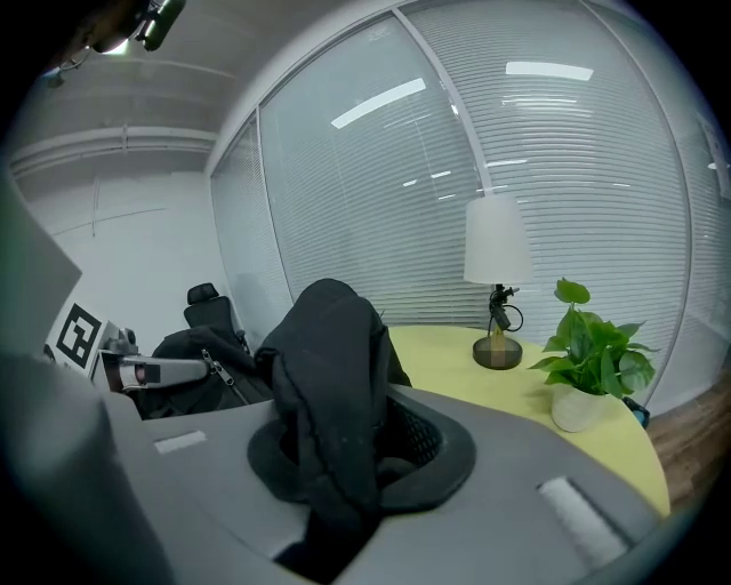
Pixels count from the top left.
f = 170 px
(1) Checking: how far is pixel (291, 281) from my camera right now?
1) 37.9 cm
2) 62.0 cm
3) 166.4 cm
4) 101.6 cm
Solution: 4
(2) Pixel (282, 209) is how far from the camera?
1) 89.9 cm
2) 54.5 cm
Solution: 1
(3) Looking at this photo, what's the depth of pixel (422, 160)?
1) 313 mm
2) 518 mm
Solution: 2
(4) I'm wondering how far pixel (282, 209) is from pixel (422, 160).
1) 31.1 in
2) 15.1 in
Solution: 1
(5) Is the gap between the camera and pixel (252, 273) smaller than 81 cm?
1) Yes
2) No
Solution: 2
